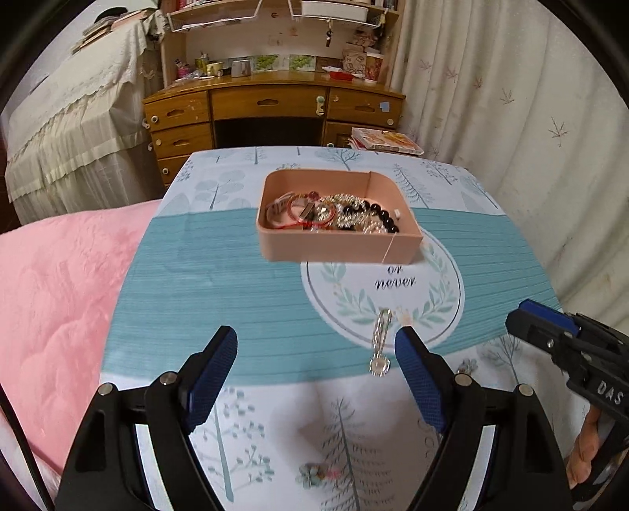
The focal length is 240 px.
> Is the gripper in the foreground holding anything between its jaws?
No, nothing is gripped
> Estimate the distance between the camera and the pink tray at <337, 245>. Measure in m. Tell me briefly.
Depth: 0.249m.
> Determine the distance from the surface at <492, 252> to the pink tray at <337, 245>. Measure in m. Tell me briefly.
About 0.269m apart.
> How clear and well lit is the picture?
It is evenly lit and fairly sharp, with dark curved edges at the corners of the view.
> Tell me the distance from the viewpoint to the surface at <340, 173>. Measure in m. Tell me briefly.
Looks like 0.317m.
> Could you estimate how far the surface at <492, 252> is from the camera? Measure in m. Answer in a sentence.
I'd estimate 0.309m.
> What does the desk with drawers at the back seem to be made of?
It seems to be made of brown wood.
